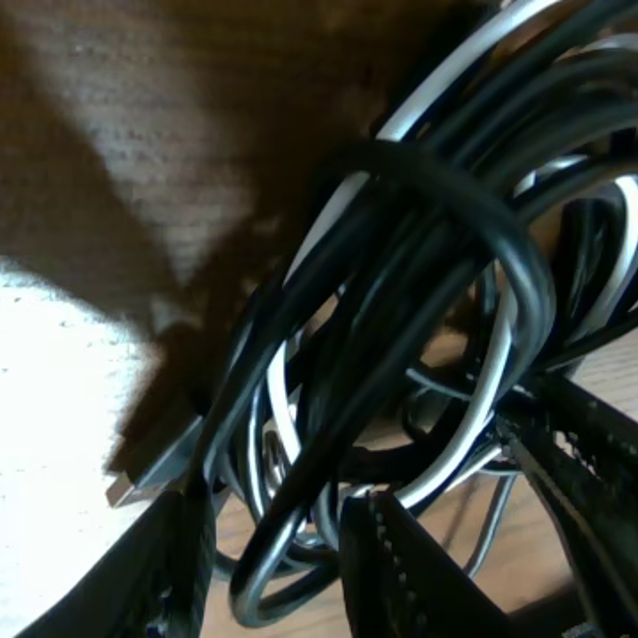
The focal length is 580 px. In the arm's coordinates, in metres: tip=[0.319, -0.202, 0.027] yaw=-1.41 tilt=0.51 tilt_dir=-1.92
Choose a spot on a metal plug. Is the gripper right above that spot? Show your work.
Metal plug: at (151, 465)
Where the gripper would land: (266, 509)
Error right in the image: about -0.013 m
Error up in the image: about -0.019 m (as if seen from straight overhead; perspective puts the point's pixel above the landing spot)
Image right, in the arm's axes = (cos(yaw), sin(yaw)) = (cos(-1.41), sin(-1.41)) = (0.160, -0.987)
Image up, in the arm's axes = (-sin(yaw), cos(yaw)) = (0.987, 0.160)
Move = error right * image right + error up * image up = -0.013 * (0.160, -0.987) + (-0.019) * (0.987, 0.160) = (-0.021, 0.010) m
Goal = tip + move = (0.319, -0.202) + (-0.021, 0.010) = (0.298, -0.192) m
Distance to move = sqrt((-0.021)^2 + 0.010^2) = 0.023 m
Lined up (within 0.02 m)? 0.023 >= 0.02, so no
